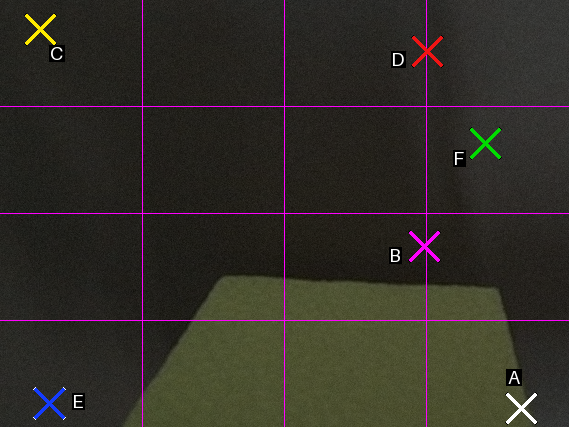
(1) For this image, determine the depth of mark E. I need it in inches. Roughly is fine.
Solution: 8
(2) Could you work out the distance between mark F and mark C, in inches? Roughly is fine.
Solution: 4
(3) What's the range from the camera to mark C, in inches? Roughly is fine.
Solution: 7
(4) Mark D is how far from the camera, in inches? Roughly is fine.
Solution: 6
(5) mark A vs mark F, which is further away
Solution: mark F
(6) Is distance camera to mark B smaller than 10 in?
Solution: Yes.
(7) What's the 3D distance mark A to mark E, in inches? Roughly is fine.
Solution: 5
